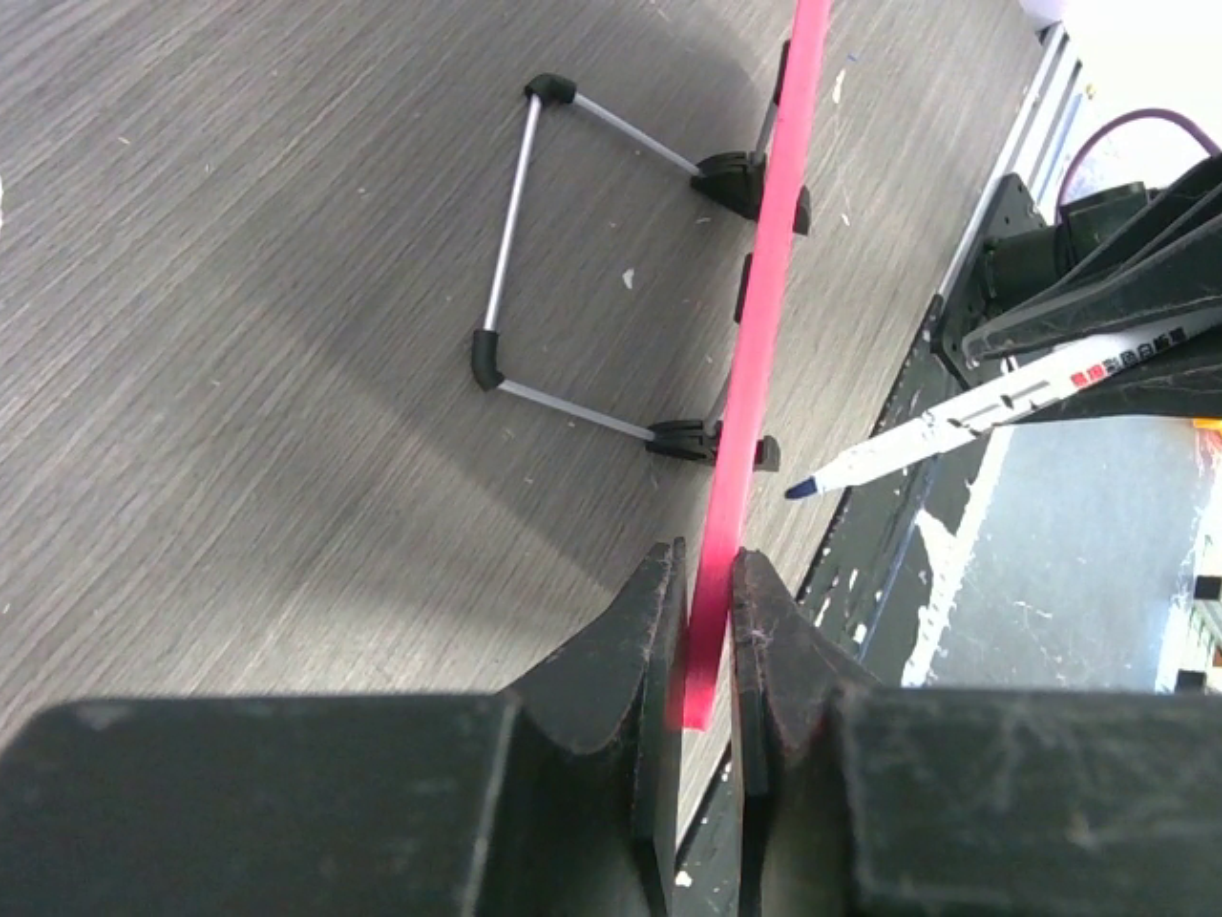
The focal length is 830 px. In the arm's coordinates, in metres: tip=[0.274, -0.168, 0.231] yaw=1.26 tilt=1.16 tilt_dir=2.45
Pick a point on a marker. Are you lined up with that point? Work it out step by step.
Marker: pixel (1100, 354)
Where the gripper would land if lowered straight down: (342, 573)
Error right in the image: about 0.082 m
Error up in the image: about 0.045 m
Image right, in the arm's axes = (cos(yaw), sin(yaw)) = (cos(1.26), sin(1.26)) = (0.306, 0.952)
Image up, in the arm's axes = (-sin(yaw), cos(yaw)) = (-0.952, 0.306)
Move = error right * image right + error up * image up = 0.082 * (0.306, 0.952) + 0.045 * (-0.952, 0.306) = (-0.018, 0.092) m
Goal = tip + move = (0.274, -0.168) + (-0.018, 0.092) = (0.256, -0.076) m
Length of the move = sqrt((-0.018)^2 + 0.092^2) = 0.094 m
Lined up (within 0.02 m)? 0.094 >= 0.02, so no
